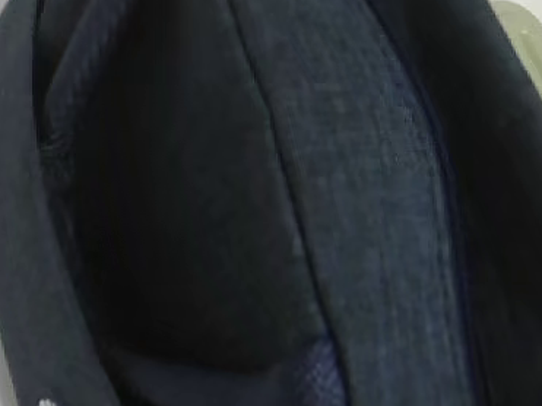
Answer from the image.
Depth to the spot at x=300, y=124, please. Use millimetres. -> Estimated at 149mm.
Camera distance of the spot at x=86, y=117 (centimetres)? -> It's about 19.1cm away.
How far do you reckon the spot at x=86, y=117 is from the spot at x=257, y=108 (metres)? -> I get 0.062m.
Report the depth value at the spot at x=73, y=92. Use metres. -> Its depth is about 0.186m.
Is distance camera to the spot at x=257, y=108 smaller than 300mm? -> yes
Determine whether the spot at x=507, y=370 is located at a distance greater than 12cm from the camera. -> yes
